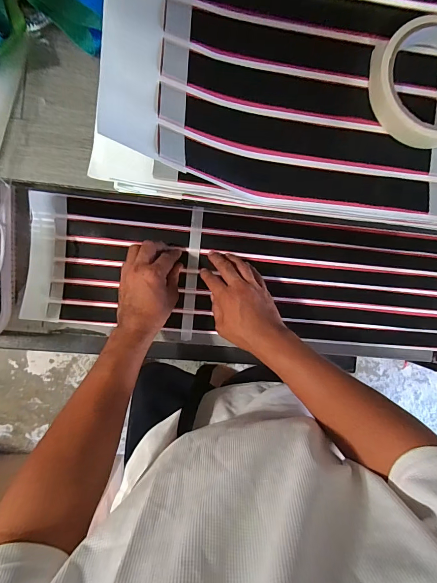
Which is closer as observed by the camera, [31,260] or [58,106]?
[58,106]

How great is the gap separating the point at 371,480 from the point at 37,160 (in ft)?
1.335

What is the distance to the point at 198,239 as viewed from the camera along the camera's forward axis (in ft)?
1.834

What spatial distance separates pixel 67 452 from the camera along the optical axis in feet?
1.105

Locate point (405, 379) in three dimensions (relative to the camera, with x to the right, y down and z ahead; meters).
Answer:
(0.835, 0.391, 1.417)

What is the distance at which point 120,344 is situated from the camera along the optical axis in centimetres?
44.2

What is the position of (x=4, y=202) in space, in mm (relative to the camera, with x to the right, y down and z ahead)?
(-298, -124, 473)

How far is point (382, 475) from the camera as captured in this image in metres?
0.308

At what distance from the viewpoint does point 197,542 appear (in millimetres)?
235

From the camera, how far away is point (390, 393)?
55.00 inches

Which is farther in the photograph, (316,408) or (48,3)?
(316,408)

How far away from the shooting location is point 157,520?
0.872 ft

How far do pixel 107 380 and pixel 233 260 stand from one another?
258 millimetres

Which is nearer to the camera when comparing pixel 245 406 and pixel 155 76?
pixel 155 76

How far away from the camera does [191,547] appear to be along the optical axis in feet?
0.762

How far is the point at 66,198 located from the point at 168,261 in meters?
0.202

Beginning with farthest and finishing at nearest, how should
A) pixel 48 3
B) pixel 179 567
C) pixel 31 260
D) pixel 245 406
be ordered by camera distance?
pixel 31 260 → pixel 245 406 → pixel 48 3 → pixel 179 567

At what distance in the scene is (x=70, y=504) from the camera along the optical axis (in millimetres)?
312

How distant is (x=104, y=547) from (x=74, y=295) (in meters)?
0.389

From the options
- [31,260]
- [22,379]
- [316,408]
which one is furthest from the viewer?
[22,379]

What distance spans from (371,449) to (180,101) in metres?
0.360

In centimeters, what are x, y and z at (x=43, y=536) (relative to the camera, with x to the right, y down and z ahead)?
(-15.4, 21.6, 29.2)

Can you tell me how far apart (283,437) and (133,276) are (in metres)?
0.291
